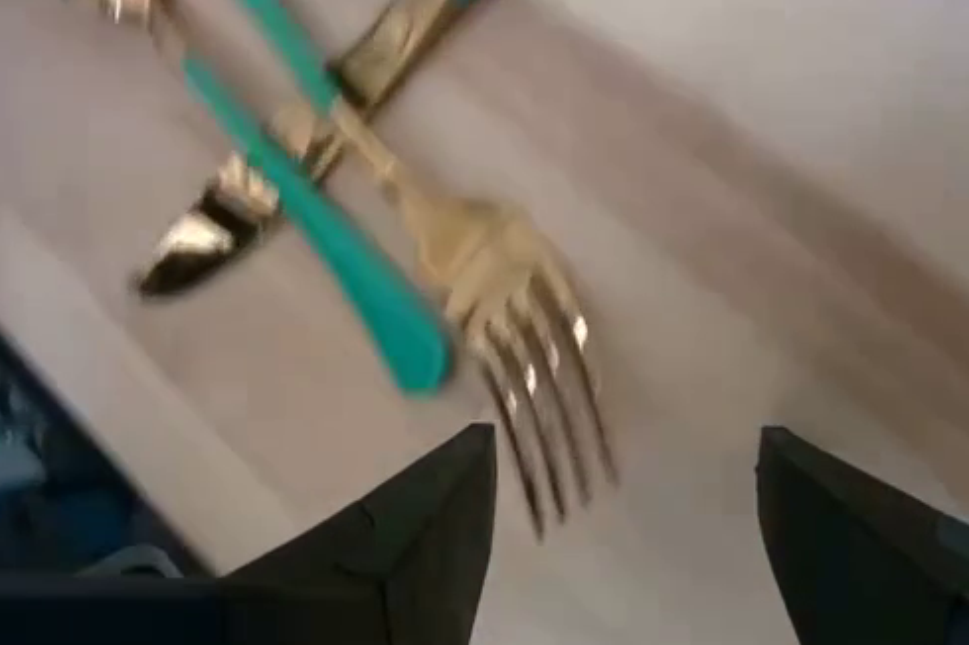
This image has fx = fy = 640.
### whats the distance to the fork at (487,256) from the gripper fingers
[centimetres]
About 4.9 centimetres from the fork at (487,256).

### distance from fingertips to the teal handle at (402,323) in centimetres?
Something like 6.1 centimetres.

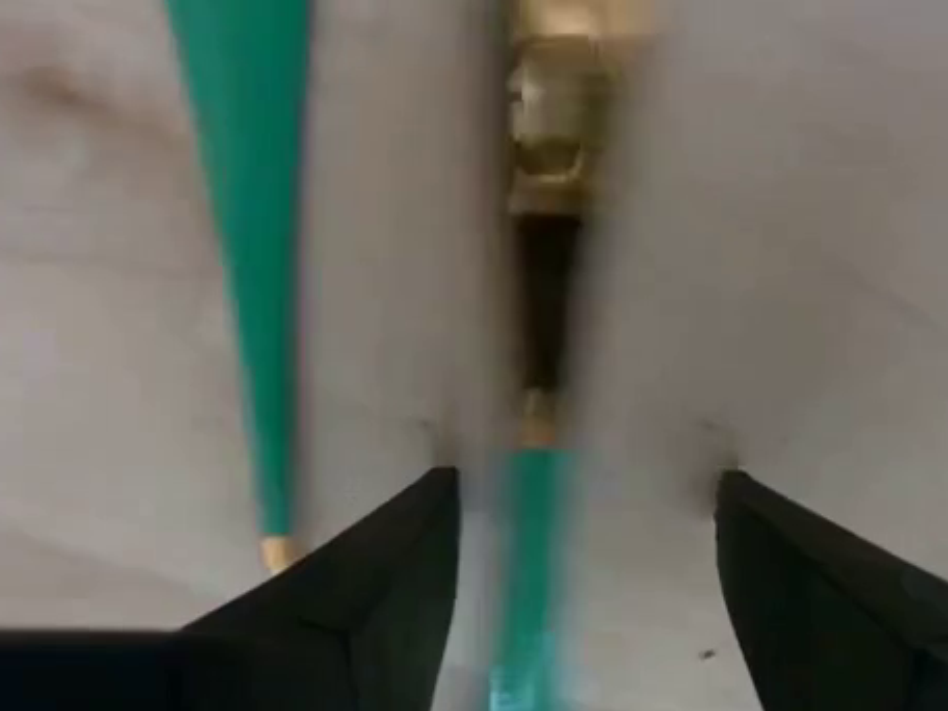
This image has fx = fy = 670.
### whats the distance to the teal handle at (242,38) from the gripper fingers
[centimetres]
About 8.0 centimetres from the teal handle at (242,38).

